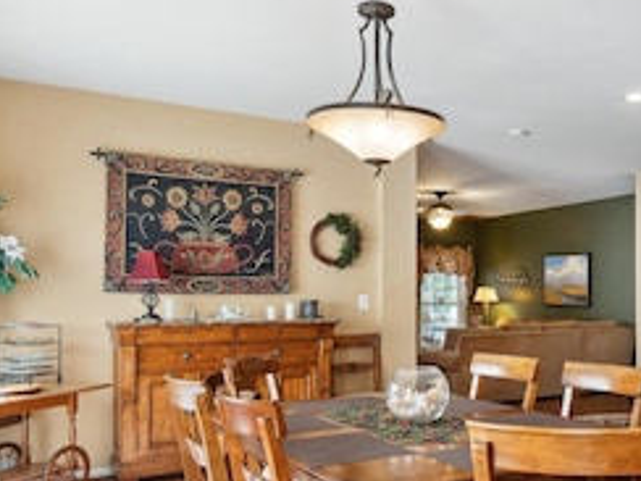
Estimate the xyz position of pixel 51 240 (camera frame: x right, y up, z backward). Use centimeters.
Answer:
(-165, -3, -552)

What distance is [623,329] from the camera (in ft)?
27.3

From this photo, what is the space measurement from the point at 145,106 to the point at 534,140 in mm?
3132

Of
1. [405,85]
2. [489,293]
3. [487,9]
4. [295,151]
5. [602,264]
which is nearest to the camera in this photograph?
[487,9]

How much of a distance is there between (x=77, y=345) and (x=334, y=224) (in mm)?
1998

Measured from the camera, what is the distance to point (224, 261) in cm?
585

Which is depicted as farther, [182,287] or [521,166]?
[521,166]

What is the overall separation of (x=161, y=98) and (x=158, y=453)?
2.41 metres

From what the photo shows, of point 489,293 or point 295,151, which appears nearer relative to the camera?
point 295,151

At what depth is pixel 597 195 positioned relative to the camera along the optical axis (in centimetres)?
941

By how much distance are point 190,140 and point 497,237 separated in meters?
6.94

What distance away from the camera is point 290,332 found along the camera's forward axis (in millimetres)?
5462

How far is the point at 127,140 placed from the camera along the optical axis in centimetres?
573

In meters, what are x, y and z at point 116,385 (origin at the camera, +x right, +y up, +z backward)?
(-1.20, -0.92, -5.10)

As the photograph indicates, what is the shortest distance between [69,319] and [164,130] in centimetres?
144

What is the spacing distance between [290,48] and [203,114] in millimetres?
1612

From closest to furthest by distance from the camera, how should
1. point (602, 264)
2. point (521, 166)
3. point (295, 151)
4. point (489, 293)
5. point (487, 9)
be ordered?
point (487, 9) → point (295, 151) → point (521, 166) → point (602, 264) → point (489, 293)

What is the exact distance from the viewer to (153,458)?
508 cm

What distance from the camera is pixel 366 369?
606 cm

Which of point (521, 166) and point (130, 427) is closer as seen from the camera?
point (130, 427)

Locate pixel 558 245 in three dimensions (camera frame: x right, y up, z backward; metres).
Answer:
(3.40, -0.06, -10.26)

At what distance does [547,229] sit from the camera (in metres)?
10.5

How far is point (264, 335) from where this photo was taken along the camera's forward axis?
17.6 ft
